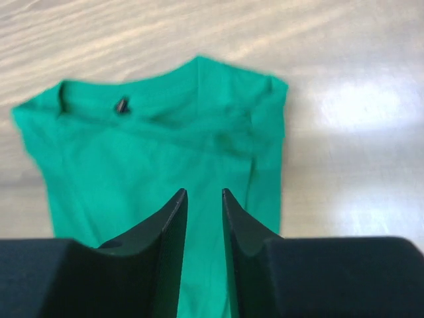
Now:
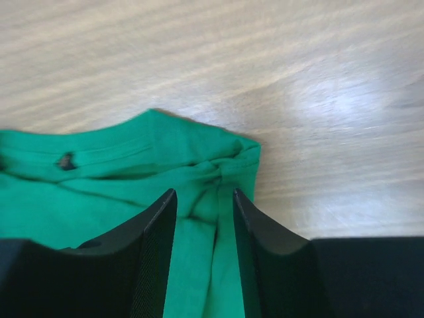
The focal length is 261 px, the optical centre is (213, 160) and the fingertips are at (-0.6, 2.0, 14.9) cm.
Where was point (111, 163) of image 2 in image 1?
[161, 106]
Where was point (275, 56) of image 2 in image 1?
[319, 2]
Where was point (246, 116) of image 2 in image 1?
[287, 57]
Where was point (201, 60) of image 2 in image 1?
[250, 8]
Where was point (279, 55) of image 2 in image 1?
[323, 1]
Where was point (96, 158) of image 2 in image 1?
[148, 101]
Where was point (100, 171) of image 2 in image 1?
[151, 113]
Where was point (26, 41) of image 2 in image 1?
out of view
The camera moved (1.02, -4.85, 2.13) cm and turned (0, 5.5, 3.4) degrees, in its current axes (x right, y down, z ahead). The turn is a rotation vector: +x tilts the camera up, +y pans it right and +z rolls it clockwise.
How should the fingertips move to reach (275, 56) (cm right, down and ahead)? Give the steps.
Same point in image 1: (319, 2)
Lens distortion: small
Corrected for the turn = (319, 2) rotated by (0, -5.5, -3.4) degrees = (282, 2)
Disparity in y = 2 - 56 = -54 px
Pixels from centre = 2 - 160 = -158 px
Depth = (focal length · move down - pixels from centre · move ahead) / disparity = (261 · (-4.85) - (-158) · 2.13) / (-54) = (-1265.85 - (-336.54)) / (-54) = -929.31 / (-54) = 17.2 cm
Right of the camera = (x - centre x) · depth / focal length = (275 - 213) · 17.2 / 261 = 4.1 cm
Down from the camera = (y - centre y) · depth / focal length = (56 - 160) · 17.2 / 261 = -6.9 cm
Offset = (right, down, depth) - fingertips = (4.1, -6.9, 17.2) - (-0.6, 2.0, 14.9) = (4.7, -8.9, 2.3) cm
Between the fingers? no
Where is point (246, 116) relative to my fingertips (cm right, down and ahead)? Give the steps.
Same point in image 1: (287, 57)
Lens distortion: small
Corrected for the turn = (287, 57) rotated by (0, -5.5, -3.4) degrees = (255, 56)
Disparity in y = 56 - 116 = -60 px
Pixels from centre = 56 - 160 = -104 px
Depth = (focal length · move down - pixels from centre · move ahead) / disparity = (261 · (-4.85) - (-104) · 2.13) / (-60) = (-1265.85 - (-221.52)) / (-60) = -1044.33 / (-60) = 17.4 cm
Right of the camera = (x - centre x) · depth / focal length = (246 - 213) · 17.4 / 261 = 2.2 cm
Down from the camera = (y - centre y) · depth / focal length = (116 - 160) · 17.4 / 261 = -2.9 cm
Offset = (right, down, depth) - fingertips = (2.2, -2.9, 17.4) - (-0.6, 2.0, 14.9) = (2.8, -4.9, 2.5) cm
Between the fingers? no
